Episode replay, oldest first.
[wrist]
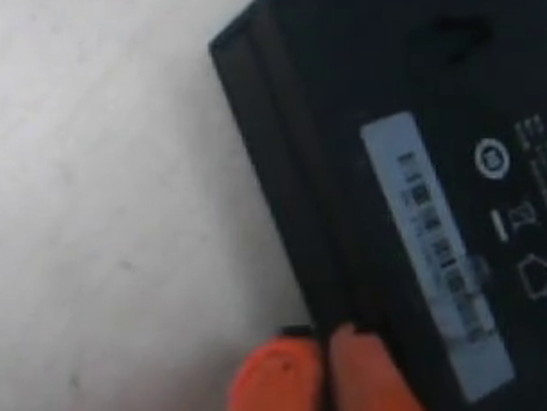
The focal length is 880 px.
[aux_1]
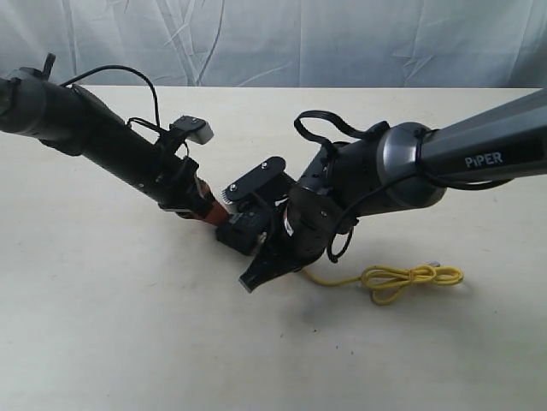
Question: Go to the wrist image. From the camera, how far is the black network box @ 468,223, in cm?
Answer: 12.5 cm

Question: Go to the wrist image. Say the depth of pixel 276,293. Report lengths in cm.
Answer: 14.1 cm

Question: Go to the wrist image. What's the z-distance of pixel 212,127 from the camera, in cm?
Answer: 14.1 cm

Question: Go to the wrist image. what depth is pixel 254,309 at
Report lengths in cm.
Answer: 13.9 cm

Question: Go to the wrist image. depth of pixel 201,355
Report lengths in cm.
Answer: 13.5 cm

